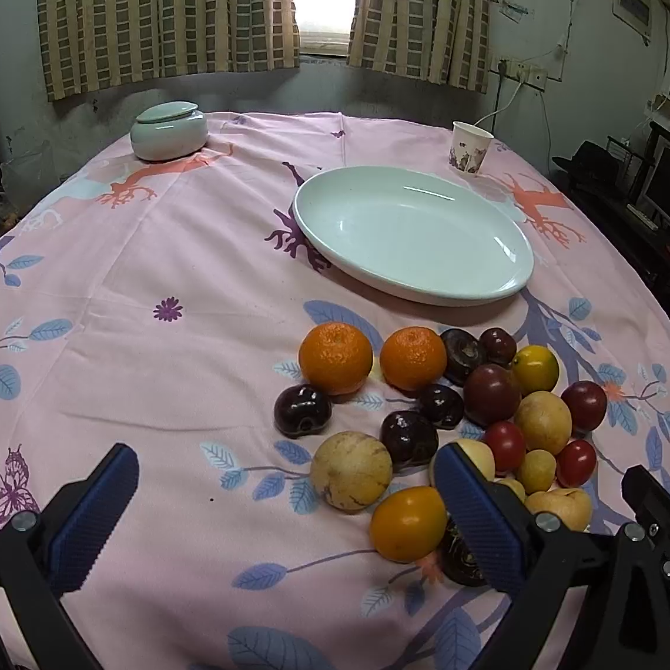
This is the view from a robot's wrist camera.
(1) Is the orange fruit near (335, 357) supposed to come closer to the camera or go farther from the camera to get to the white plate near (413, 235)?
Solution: Farther.
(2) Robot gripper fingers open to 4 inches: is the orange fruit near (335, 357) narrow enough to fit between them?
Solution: Yes.
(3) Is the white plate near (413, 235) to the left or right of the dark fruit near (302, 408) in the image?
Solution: Right.
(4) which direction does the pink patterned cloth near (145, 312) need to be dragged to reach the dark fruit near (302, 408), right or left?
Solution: Right.
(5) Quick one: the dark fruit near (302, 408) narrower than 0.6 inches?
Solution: No.
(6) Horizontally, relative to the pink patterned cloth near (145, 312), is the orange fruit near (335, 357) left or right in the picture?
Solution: Right.
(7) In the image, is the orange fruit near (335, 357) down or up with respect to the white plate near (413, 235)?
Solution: Down.
